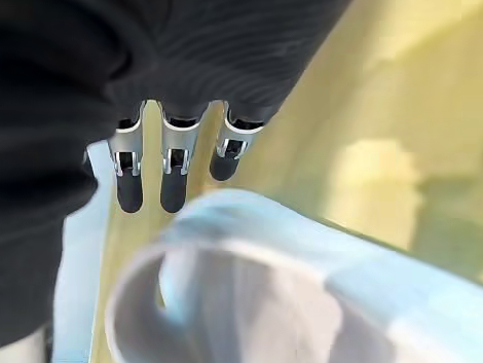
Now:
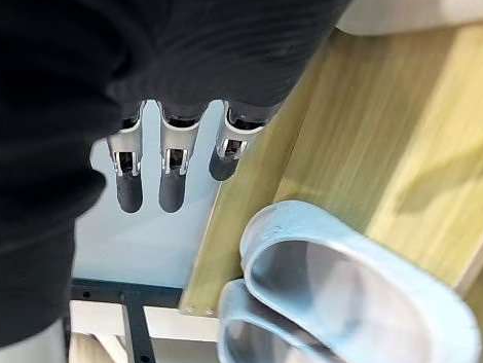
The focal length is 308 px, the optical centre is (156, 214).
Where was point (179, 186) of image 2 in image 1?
on the gripper
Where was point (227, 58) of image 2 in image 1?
on the gripper
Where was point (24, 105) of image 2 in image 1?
on the gripper
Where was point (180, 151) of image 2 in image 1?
on the gripper
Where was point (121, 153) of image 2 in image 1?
on the gripper
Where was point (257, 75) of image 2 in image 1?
on the gripper
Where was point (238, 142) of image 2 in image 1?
on the gripper
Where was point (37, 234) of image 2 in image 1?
on the gripper
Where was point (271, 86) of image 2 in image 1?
on the gripper
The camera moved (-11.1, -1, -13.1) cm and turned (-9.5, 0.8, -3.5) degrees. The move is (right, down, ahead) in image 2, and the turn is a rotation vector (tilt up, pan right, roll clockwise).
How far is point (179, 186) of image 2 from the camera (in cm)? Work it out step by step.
Match in image 1: it moves with the camera, so can't triangulate
Depth by eye ≈ 17.0 cm
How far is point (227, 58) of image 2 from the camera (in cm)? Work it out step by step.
Match in image 1: it moves with the camera, so can't triangulate
Depth by eye ≈ 6.3 cm
